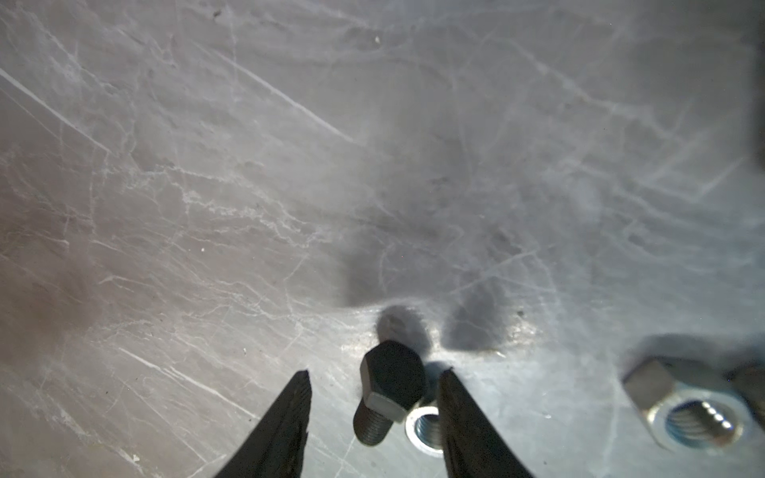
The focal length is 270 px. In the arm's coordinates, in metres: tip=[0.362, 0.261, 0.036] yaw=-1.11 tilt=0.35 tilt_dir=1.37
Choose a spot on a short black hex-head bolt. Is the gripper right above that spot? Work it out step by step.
Short black hex-head bolt: at (394, 382)
Going straight down, the gripper lands at: (377, 384)
Gap right in the image: about 0.005 m
Gap up in the image: about 0.000 m
Image right, in the arm's axes = (cos(yaw), sin(yaw)) = (cos(-1.11), sin(-1.11)) = (0.445, -0.896)
Image up, in the arm's axes = (-sin(yaw), cos(yaw)) = (0.896, 0.445)
Move = gap right * image right + gap up * image up = 0.005 * (0.445, -0.896) + 0.000 * (0.896, 0.445) = (0.002, -0.004) m
Target = tip + move = (0.362, 0.261) + (0.002, -0.004) = (0.364, 0.257) m
Distance to move = sqrt(0.002^2 + (-0.004)^2) = 0.004 m
Lined up (within 0.02 m)? 0.004 < 0.02, so yes
